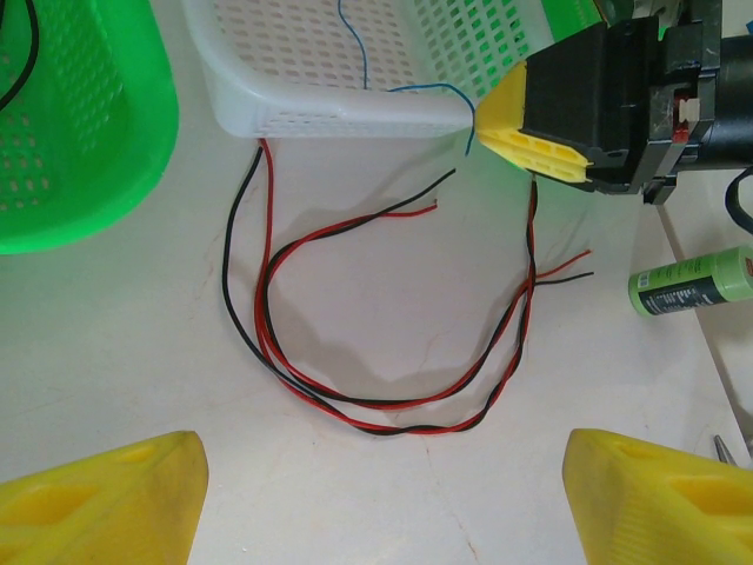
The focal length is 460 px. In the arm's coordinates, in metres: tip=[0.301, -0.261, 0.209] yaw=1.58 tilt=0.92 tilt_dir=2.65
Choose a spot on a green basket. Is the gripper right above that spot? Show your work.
Green basket: pixel (90, 128)
Where the gripper would land: (195, 446)
Error right in the picture: about -0.075 m
Error up in the picture: about 0.149 m
Picture right, in the arm's axes = (cos(yaw), sin(yaw)) = (cos(1.58), sin(1.58)) = (-0.009, 1.000)
Picture up, in the arm's axes = (-sin(yaw), cos(yaw)) = (-1.000, -0.009)
Move = error right * picture right + error up * picture up = -0.075 * (-0.009, 1.000) + 0.149 * (-1.000, -0.009) = (-0.148, -0.076) m
Goal = tip + move = (0.301, -0.261) + (-0.148, -0.076) = (0.153, -0.337) m
Distance to move = sqrt((-0.148)^2 + (-0.076)^2) = 0.166 m
Lined up (within 0.02 m)? 0.166 >= 0.02, so no
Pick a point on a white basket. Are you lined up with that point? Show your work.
White basket: pixel (284, 64)
Where the gripper would land: (195, 446)
Error right in the picture: about 0.028 m
Error up in the picture: about 0.259 m
Picture right, in the arm's axes = (cos(yaw), sin(yaw)) = (cos(1.58), sin(1.58)) = (-0.009, 1.000)
Picture up, in the arm's axes = (-sin(yaw), cos(yaw)) = (-1.000, -0.009)
Move = error right * picture right + error up * picture up = 0.028 * (-0.009, 1.000) + 0.259 * (-1.000, -0.009) = (-0.259, 0.026) m
Goal = tip + move = (0.301, -0.261) + (-0.259, 0.026) = (0.042, -0.235) m
Distance to move = sqrt((-0.259)^2 + 0.026^2) = 0.260 m
Lined up (within 0.02 m)? 0.260 >= 0.02, so no
